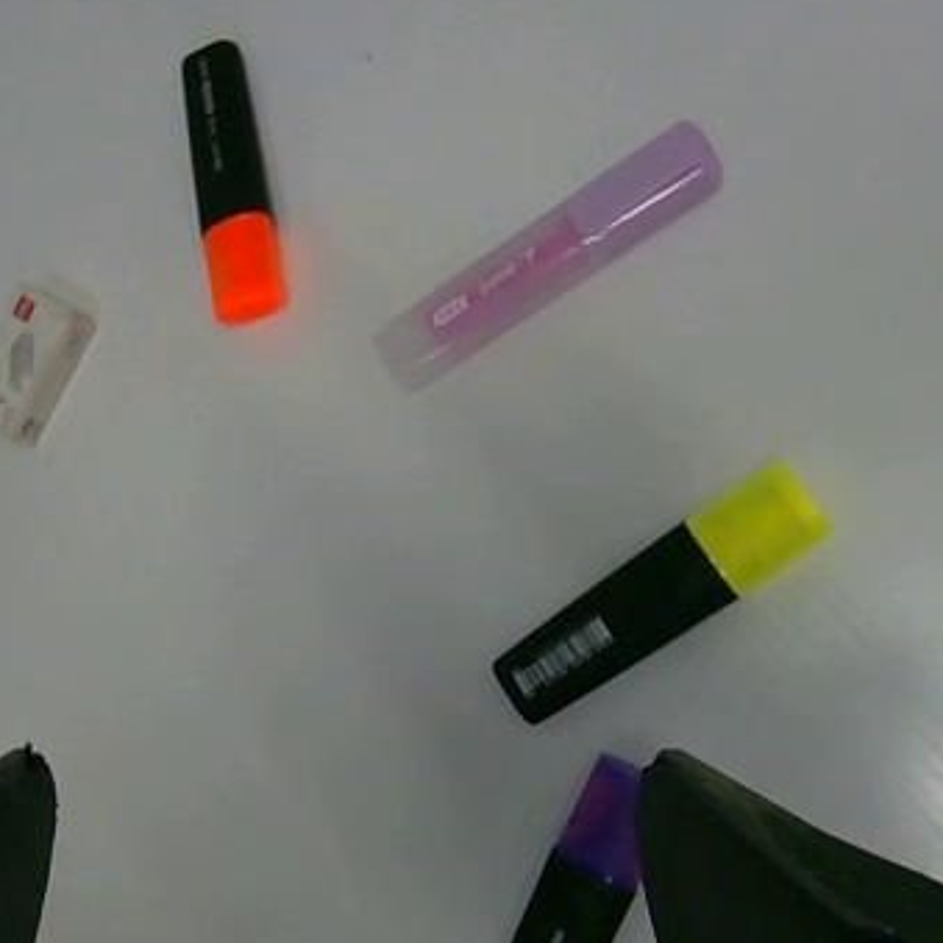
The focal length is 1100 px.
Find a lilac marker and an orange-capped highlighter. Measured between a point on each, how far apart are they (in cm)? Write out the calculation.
Lilac marker: pixel (552, 254), depth ≈ 34.1 cm
Orange-capped highlighter: pixel (229, 182), depth ≈ 38.5 cm
Gap across the image ≈ 11.4 cm
Depth gap = 38.5 - 34.1 = 4.4 cm
Total distance = √(gap across the image² + depth gap²) = √(11.4² + 4.4²) = 12.2 cm
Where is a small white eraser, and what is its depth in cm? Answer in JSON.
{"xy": [26, 365], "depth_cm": 41.7}
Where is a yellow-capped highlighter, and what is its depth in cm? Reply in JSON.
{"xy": [663, 593], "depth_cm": 31.7}
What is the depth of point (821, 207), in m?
0.32
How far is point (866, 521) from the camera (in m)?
0.31
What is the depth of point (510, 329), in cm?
35.4
